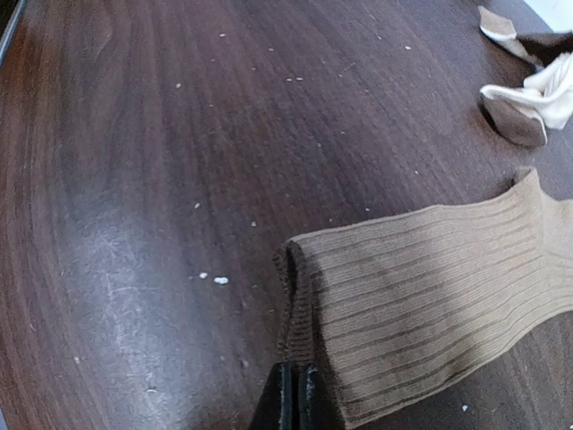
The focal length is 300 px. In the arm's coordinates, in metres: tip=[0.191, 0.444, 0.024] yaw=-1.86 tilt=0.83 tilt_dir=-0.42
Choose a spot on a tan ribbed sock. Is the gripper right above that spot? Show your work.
Tan ribbed sock: at (405, 302)
Where the gripper would land: (291, 372)
Gap right in the picture ≈ 0.048 m
Gap up in the picture ≈ 0.025 m
Picture right, in the arm's axes = (cos(yaw), sin(yaw)) = (cos(-1.86), sin(-1.86)) = (-0.285, -0.958)
Picture up, in the arm's axes = (-sin(yaw), cos(yaw)) = (0.958, -0.285)
Move = gap right × picture right + gap up × picture up = 0.048 × (-0.285, -0.958) + 0.025 × (0.958, -0.285) = (0.010, -0.053) m
New position = tip + move = (0.191, 0.444) + (0.010, -0.053) = (0.201, 0.391) m
Length of the move = √(0.010² + (-0.053)²) = 0.054 m
Lined up (within 0.02 m)? 0.054 ≥ 0.02, so no
